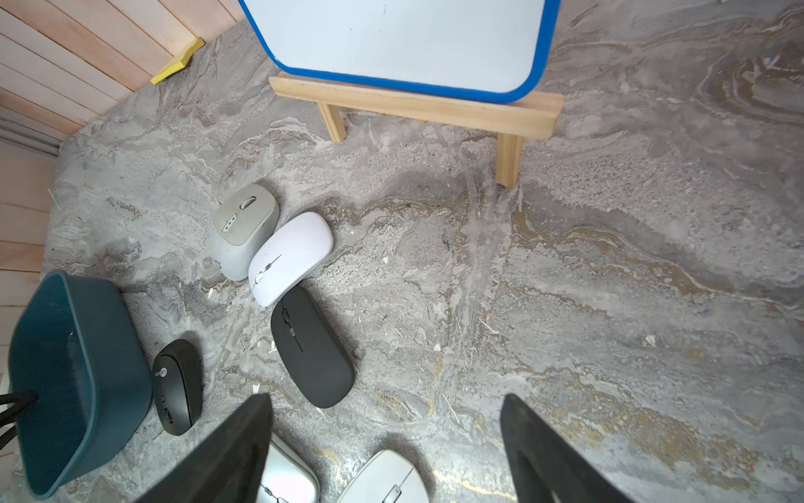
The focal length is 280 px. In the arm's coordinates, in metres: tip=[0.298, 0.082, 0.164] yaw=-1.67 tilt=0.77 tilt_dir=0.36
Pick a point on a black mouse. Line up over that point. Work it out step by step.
Black mouse: at (177, 374)
Where the gripper would land: (462, 353)
Error right in the image ≈ -0.322 m
Error up in the image ≈ -0.037 m
Image right, in the arm's axes = (cos(yaw), sin(yaw)) = (cos(-1.67), sin(-1.67)) = (-0.099, -0.995)
Image up, in the arm's axes = (-sin(yaw), cos(yaw)) = (0.995, -0.099)
Move = error right × image right + error up × image up = -0.322 × (-0.099, -0.995) + (-0.037) × (0.995, -0.099) = (-0.005, 0.324) m
Goal = tip + move = (0.298, 0.082) + (-0.005, 0.324) = (0.293, 0.406) m
Length of the move = √((-0.005)² + 0.324²) = 0.324 m
Already lined up (within 0.02 m)? 0.324 ≥ 0.02, so no
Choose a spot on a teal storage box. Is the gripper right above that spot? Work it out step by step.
Teal storage box: at (85, 323)
Where the gripper would land: (462, 353)
Error right in the image ≈ -0.436 m
Error up in the image ≈ 0.015 m
Image right, in the arm's axes = (cos(yaw), sin(yaw)) = (cos(-1.67), sin(-1.67)) = (-0.099, -0.995)
Image up, in the arm's axes = (-sin(yaw), cos(yaw)) = (0.995, -0.099)
Move = error right × image right + error up × image up = -0.436 × (-0.099, -0.995) + 0.015 × (0.995, -0.099) = (0.058, 0.432) m
Goal = tip + move = (0.298, 0.082) + (0.058, 0.432) = (0.356, 0.514) m
Length of the move = √(0.058² + 0.432²) = 0.436 m
Lined up (within 0.02 m)? 0.436 ≥ 0.02, so no
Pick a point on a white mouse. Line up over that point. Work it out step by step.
White mouse: at (297, 247)
Where the gripper would land: (462, 353)
Error right in the image ≈ -0.157 m
Error up in the image ≈ 0.091 m
Image right, in the arm's axes = (cos(yaw), sin(yaw)) = (cos(-1.67), sin(-1.67)) = (-0.099, -0.995)
Image up, in the arm's axes = (-sin(yaw), cos(yaw)) = (0.995, -0.099)
Move = error right × image right + error up × image up = -0.157 × (-0.099, -0.995) + 0.091 × (0.995, -0.099) = (0.106, 0.147) m
Goal = tip + move = (0.298, 0.082) + (0.106, 0.147) = (0.404, 0.229) m
Length of the move = √(0.106² + 0.147²) = 0.181 m
Already lined up (within 0.02 m)? 0.181 ≥ 0.02, so no
